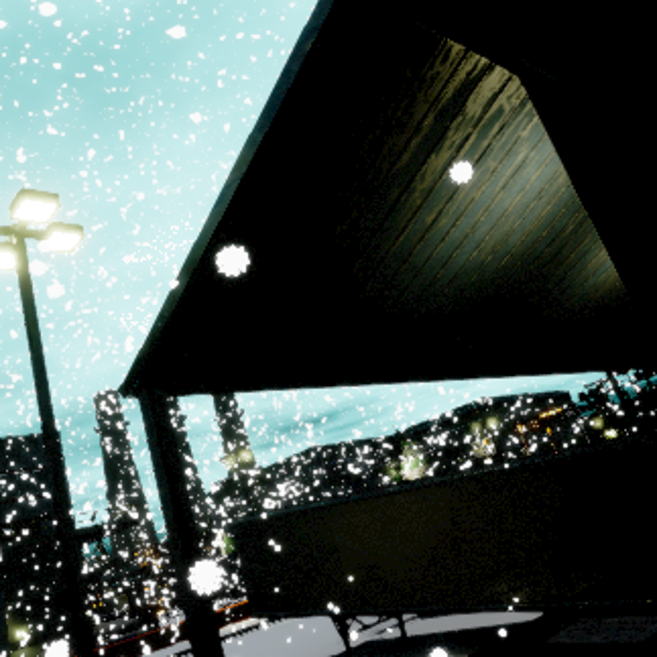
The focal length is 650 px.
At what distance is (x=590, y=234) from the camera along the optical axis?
40.0ft

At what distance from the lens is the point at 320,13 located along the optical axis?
5.91 m

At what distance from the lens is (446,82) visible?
7.33m

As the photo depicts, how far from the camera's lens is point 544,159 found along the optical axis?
9.56m

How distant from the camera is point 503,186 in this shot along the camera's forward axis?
9468mm

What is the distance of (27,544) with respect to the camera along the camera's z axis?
120 feet

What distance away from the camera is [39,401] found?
34.7ft

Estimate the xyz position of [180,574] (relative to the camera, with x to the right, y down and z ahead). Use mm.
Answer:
(-1752, 2876, 7476)

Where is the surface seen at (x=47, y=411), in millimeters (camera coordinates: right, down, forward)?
(-4754, 1405, 10516)

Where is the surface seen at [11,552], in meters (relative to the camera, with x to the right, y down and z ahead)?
(-19.82, 13.96, 38.58)

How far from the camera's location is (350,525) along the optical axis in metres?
16.4

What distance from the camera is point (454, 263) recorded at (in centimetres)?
1025

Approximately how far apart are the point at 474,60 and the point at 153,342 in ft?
15.9

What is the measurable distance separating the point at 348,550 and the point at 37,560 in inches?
1237
